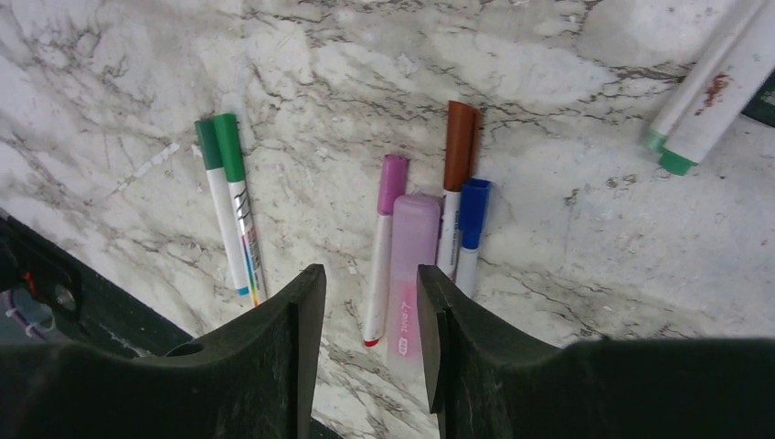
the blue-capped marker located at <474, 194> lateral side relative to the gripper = right
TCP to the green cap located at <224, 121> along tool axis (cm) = 11.5
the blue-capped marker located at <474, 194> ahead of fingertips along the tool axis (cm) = 4.6
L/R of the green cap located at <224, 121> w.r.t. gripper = left
